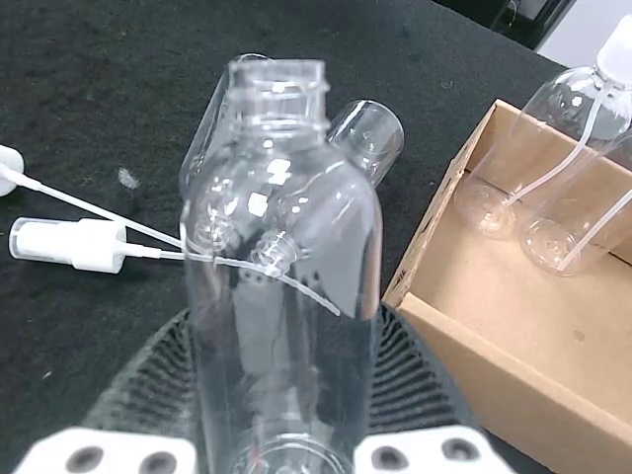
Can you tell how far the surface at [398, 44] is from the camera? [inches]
15.6 inches
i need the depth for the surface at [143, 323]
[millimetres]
193 millimetres
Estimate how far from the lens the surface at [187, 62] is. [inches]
11.9 inches
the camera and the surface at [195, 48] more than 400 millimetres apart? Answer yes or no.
No
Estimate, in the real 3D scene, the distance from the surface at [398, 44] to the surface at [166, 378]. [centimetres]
37.5 centimetres
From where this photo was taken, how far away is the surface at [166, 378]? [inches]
3.8 inches
